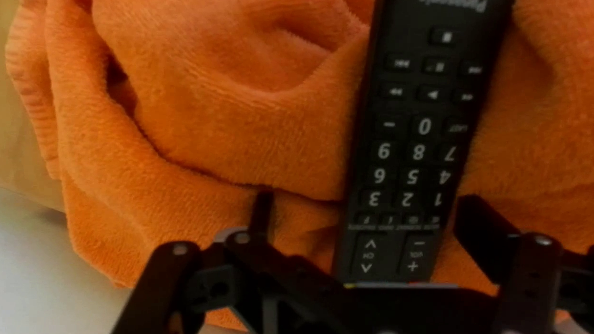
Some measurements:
[request] If I'm looking through this camera, how far away is the spot at (x=545, y=192)? Use centimetres. Return JSON.
[reply] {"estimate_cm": 13.0}
[request] Tell me the distance from the viewpoint to the spot at (x=312, y=45). Use centimetres. Return JSON.
[reply] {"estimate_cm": 14.7}
[request] What's the 3D distance the spot at (x=197, y=137) to the spot at (x=427, y=85)? Use centimetres. Return JSON.
[reply] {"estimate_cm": 8.6}
[request] How far away does the spot at (x=197, y=137) sit from the point where this was shot? Use centimetres. Return JSON.
[reply] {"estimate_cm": 13.0}
[request] what is distance between the spot at (x=8, y=147) and the spot at (x=386, y=17)
Use centimetres. Return JSON.
[reply] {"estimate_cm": 25.4}
[request] What's the z-distance of the spot at (x=386, y=17) from the camera? Use centimetres. Return JSON.
[reply] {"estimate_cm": 11.7}
[request] Which sits further from the lens, the spot at (x=427, y=85) or the spot at (x=8, y=147)? Return JSON.
[reply] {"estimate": "spot at (x=8, y=147)"}
